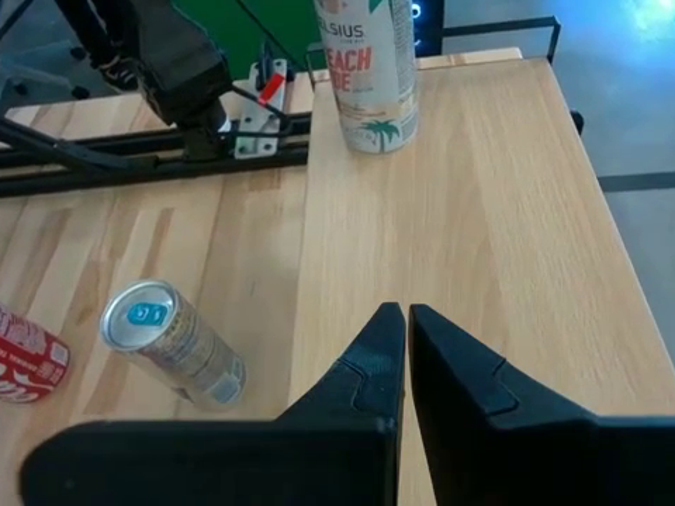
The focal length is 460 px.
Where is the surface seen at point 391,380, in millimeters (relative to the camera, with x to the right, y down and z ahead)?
(8, 19, 68)

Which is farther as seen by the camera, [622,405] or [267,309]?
[267,309]

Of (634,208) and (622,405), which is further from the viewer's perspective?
(634,208)

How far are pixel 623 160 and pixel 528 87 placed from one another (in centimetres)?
142.1

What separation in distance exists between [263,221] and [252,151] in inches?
3.74

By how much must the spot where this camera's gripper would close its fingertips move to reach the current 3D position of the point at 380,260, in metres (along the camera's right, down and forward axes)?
(0.008, -0.013, 0.174)

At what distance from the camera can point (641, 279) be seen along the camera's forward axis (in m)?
1.23

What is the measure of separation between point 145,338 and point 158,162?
339 millimetres

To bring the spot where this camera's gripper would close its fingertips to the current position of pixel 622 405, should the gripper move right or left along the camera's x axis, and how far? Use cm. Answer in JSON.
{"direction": "right", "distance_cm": 11.8}

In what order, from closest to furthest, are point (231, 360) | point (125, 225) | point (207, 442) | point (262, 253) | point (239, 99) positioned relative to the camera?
point (207, 442) < point (231, 360) < point (262, 253) < point (125, 225) < point (239, 99)

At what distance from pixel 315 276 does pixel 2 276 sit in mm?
441

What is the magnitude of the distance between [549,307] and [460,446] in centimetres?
20.4

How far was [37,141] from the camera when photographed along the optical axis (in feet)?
1.78

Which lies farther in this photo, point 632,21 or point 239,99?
point 632,21

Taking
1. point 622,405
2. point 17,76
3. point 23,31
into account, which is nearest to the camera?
point 622,405

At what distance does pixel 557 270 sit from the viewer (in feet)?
0.84

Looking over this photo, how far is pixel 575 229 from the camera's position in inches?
10.57

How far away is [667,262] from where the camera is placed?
124.5cm

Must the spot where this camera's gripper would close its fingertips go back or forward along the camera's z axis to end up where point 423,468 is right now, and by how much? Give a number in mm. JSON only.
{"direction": "forward", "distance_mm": 104}

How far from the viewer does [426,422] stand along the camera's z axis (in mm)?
85

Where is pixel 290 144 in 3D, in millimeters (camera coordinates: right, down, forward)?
(-55, -130, 552)

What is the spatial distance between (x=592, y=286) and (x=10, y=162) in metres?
0.71

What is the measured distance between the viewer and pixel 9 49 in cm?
258.2

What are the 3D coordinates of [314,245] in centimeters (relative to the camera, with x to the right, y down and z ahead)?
(-1.4, -0.5, 30.0)

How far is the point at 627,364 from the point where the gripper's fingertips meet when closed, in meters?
0.17

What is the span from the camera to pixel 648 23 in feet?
6.35

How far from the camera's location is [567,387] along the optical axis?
219 mm
